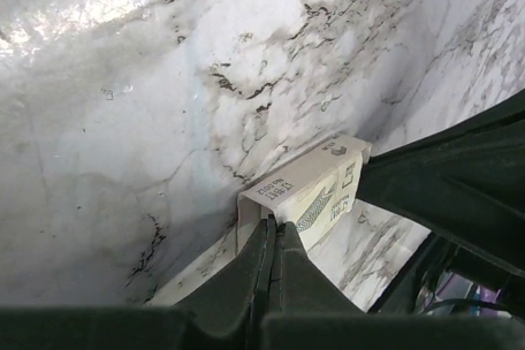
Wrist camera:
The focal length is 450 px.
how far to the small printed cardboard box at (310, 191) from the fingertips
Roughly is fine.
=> Approximately 2 centimeters.
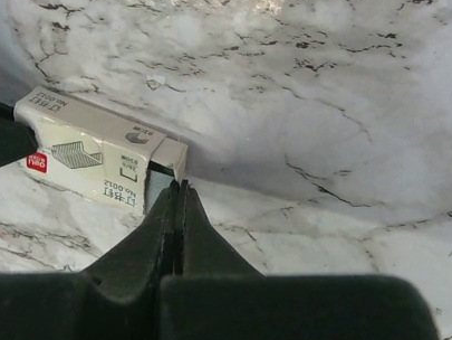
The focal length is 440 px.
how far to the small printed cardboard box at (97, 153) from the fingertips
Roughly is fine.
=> Approximately 3 centimeters.
